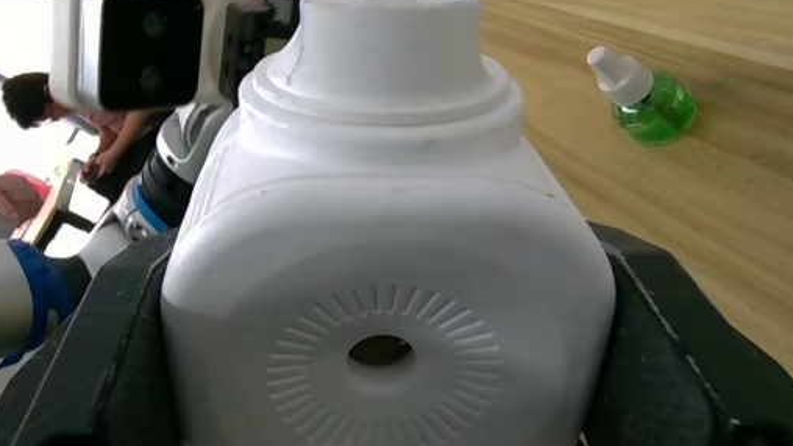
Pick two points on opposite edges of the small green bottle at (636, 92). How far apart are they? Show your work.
Actual size ≈ 3.8 cm
Edge pixels: (614, 115), (657, 72)
Apparent size = √((657 - 614)² + (115 - 72)²) = 61 px
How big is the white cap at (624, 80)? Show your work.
Actual size ≈ 4.6 cm
Edge pixels: (591, 51), (644, 97)
Apparent size = √((644 - 591)² + (97 - 51)²) = 70 px
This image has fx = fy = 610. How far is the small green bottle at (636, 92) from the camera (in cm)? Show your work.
Distance from the camera = focal length × actual size / apparent size = 610 × 3.8 / 61 = 38.0 cm
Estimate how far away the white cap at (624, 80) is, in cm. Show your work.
Distance from the camera = focal length × actual size / apparent size = 610 × 4.6 / 70 = 40.1 cm
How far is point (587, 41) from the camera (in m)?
0.548
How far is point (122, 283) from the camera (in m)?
0.077
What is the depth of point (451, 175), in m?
0.069
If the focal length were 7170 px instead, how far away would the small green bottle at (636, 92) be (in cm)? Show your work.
Distance from the camera = focal length × actual size / apparent size = 7170 × 3.8 / 61 = 446.7 cm
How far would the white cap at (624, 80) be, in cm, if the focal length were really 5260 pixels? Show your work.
Distance from the camera = focal length × actual size / apparent size = 5260 × 4.6 / 70 = 345.7 cm
